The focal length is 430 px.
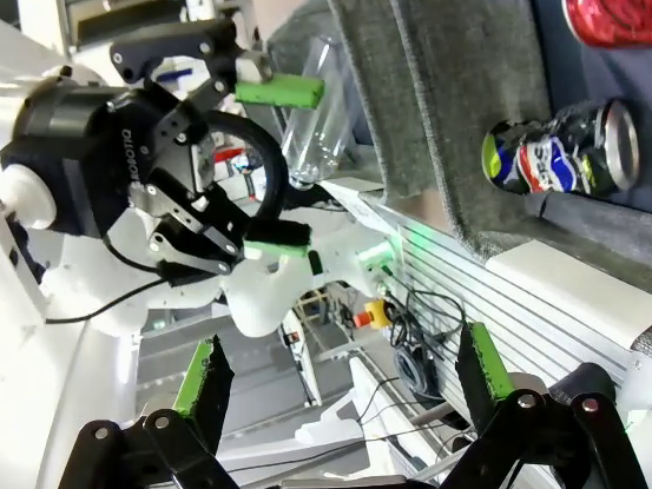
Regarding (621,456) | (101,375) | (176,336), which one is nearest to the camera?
(621,456)

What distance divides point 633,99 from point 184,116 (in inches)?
10.16

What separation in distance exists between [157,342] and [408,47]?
5.381 meters

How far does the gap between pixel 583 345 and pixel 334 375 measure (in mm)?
3553

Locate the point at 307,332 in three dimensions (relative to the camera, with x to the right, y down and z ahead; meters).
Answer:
(-0.105, 0.492, 2.362)

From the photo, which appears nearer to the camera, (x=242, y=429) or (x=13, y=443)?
(x=13, y=443)

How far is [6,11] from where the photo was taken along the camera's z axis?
3.834 m

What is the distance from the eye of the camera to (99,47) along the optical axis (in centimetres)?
480.8

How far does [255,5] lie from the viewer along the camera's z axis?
3.202 feet

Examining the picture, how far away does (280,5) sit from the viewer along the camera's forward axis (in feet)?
2.590

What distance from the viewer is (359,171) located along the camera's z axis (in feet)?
1.981

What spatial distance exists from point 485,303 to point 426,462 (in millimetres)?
428

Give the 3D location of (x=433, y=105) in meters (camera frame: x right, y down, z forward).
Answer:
(0.075, -0.097, 0.282)

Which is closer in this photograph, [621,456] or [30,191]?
[621,456]

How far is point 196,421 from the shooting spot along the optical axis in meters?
0.104

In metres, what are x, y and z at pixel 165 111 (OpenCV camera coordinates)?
(-0.081, -0.067, 0.200)

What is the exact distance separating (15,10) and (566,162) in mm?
6279

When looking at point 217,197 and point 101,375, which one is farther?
point 101,375

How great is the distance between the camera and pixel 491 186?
12.48 inches

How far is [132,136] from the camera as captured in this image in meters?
0.204

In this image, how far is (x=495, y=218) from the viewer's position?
12.55 inches

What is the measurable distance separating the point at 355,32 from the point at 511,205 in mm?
200

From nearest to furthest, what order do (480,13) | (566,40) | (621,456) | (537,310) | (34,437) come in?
(621,456), (566,40), (480,13), (537,310), (34,437)
